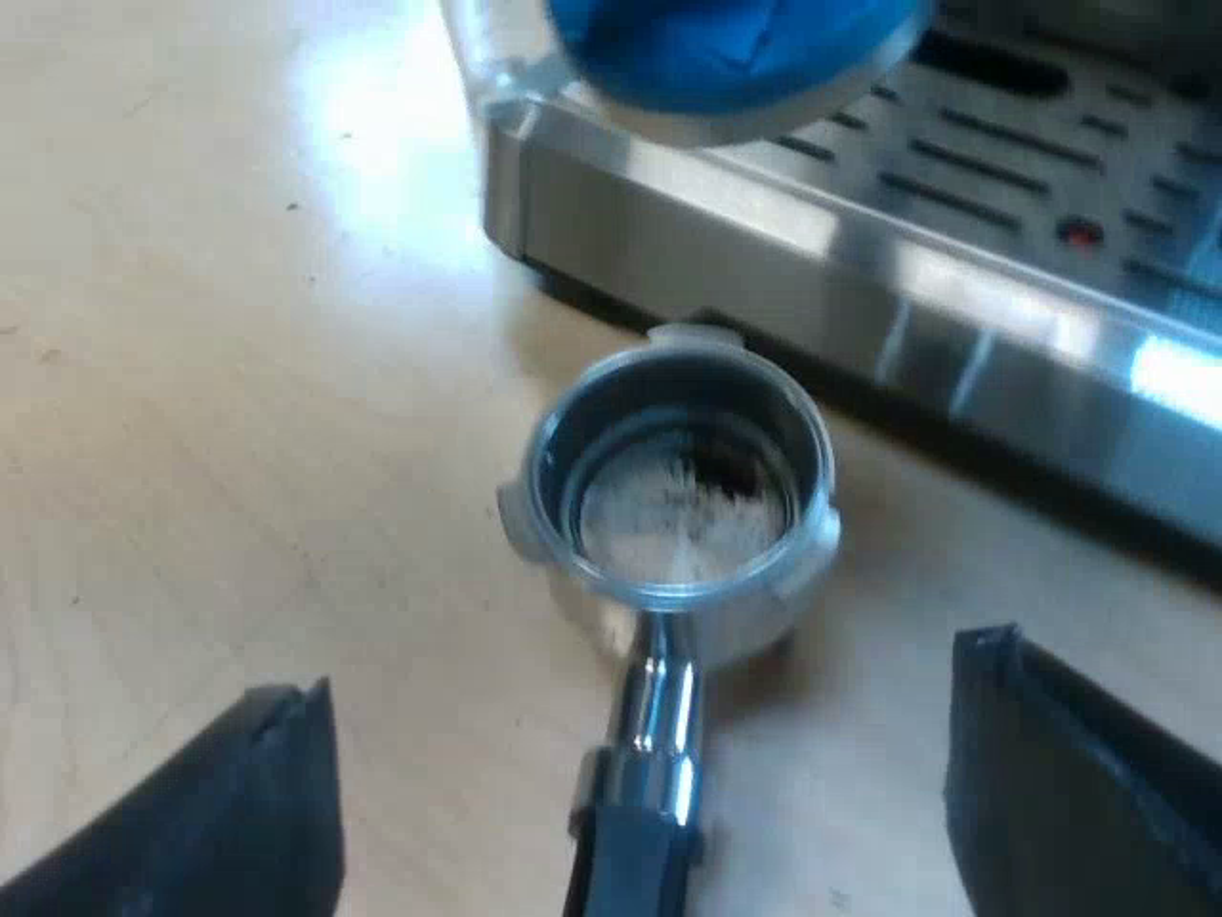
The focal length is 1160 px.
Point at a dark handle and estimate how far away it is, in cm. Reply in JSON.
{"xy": [634, 854], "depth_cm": 20.8}
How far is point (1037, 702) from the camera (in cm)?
9.5
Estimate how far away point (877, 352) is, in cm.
27.7
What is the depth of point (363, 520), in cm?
30.4
